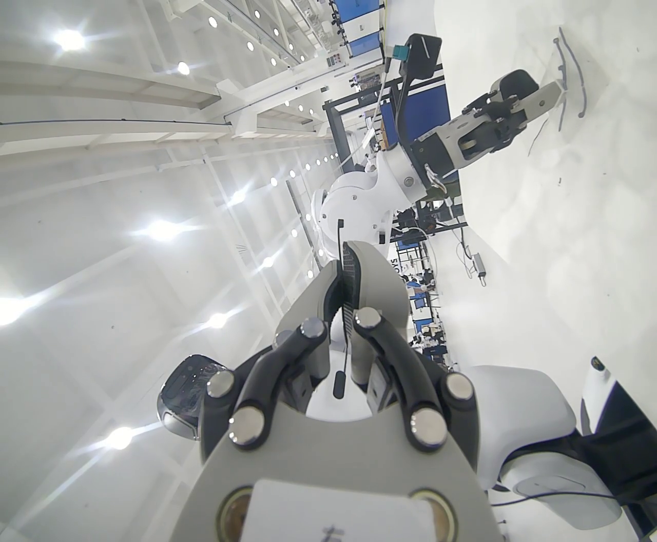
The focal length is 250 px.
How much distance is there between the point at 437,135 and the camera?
0.270 m

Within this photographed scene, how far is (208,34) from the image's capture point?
4199mm

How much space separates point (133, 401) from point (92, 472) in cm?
90.3

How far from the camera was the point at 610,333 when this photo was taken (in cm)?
26.2

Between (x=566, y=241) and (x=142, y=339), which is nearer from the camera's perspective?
(x=566, y=241)

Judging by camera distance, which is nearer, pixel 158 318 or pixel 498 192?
pixel 498 192

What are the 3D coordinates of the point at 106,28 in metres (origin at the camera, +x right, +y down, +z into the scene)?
(-3.009, -2.949, 2.725)

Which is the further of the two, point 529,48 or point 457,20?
point 457,20

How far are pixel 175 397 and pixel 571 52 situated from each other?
84.1cm

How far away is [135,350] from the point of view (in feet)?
10.251

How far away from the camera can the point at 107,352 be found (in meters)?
2.886

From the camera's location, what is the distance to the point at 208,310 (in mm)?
4010

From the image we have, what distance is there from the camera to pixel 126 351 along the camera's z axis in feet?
9.976

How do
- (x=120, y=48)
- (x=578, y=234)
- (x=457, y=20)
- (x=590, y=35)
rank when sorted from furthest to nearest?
(x=120, y=48)
(x=457, y=20)
(x=578, y=234)
(x=590, y=35)

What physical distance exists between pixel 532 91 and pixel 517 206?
225 mm

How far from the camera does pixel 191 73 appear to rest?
387.5cm

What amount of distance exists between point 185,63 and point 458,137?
5.328 metres

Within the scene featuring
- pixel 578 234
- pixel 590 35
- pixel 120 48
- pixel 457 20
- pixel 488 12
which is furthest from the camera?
pixel 120 48

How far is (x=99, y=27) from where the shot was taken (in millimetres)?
2655

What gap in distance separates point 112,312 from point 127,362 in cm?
69.5

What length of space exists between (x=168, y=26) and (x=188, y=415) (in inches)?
218.34

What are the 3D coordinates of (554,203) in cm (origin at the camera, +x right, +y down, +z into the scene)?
(28.7, -7.2, 32.1)

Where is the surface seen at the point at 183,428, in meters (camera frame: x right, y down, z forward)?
(-0.360, 0.396, 0.536)
